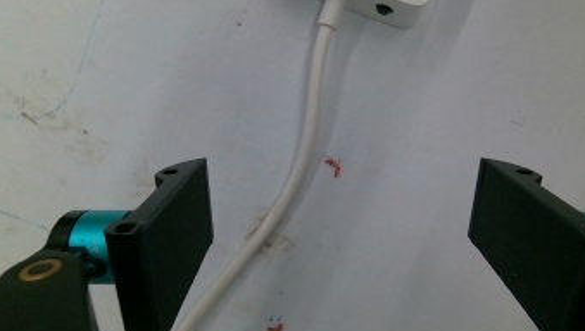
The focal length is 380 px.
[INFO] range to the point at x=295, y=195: 8.0 inches
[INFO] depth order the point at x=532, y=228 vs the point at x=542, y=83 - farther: the point at x=542, y=83
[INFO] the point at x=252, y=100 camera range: 8.2 inches
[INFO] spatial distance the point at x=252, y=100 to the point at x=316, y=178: 2.2 inches
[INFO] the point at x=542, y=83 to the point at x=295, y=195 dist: 5.7 inches
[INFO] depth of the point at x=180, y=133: 8.3 inches
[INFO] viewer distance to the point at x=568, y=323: 2.7 inches
